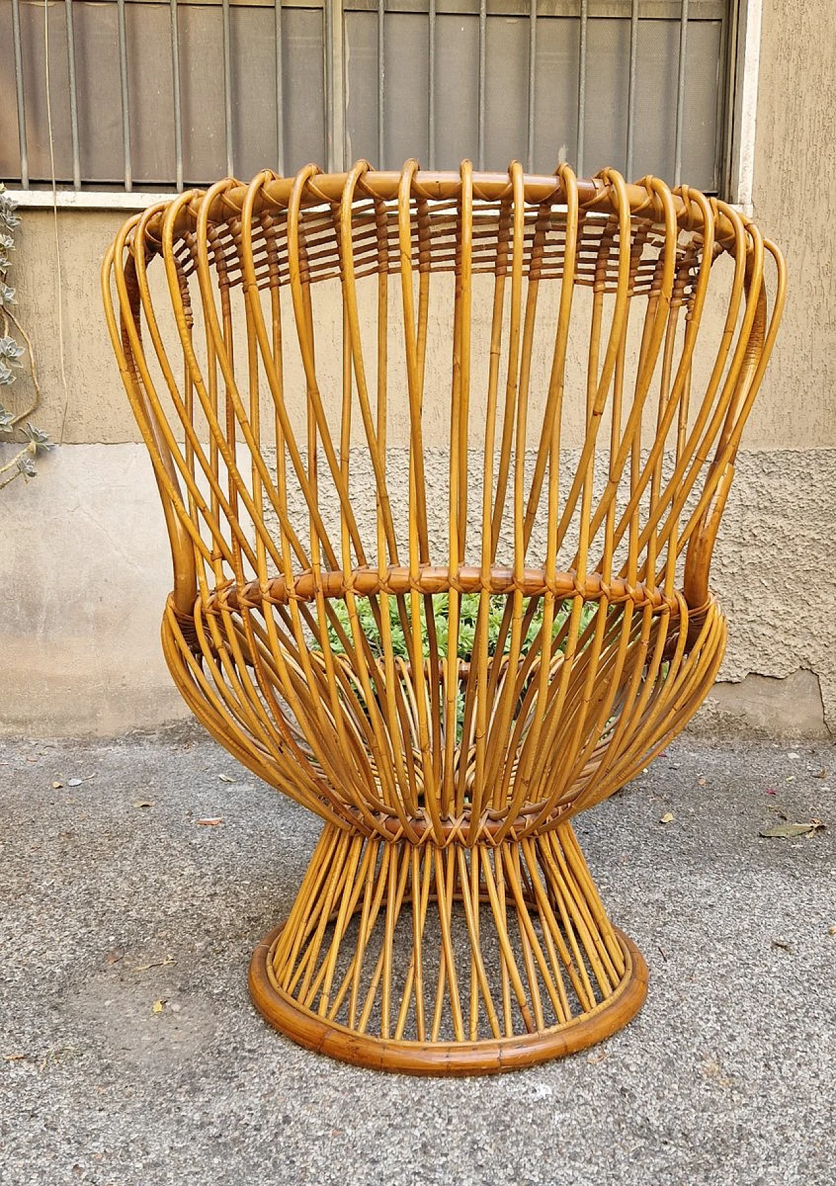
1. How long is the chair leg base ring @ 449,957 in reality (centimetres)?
It's about 45.8 centimetres long.
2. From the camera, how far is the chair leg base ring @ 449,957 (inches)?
Estimated at 61.0 inches.
